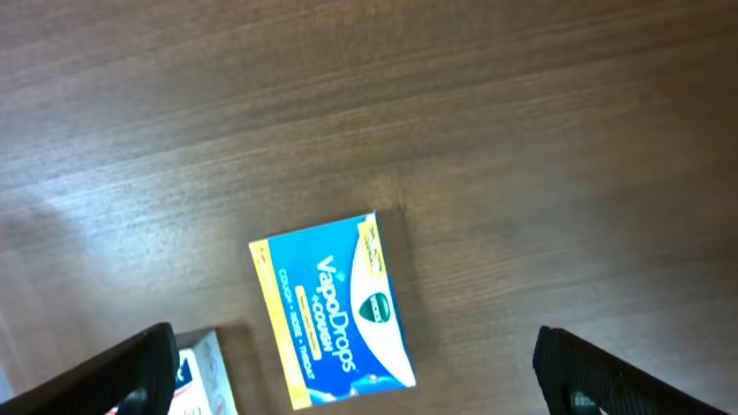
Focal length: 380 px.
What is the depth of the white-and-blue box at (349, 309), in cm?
23.9
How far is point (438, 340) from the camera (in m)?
0.260
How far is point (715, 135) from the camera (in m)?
0.247
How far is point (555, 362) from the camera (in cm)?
8.7
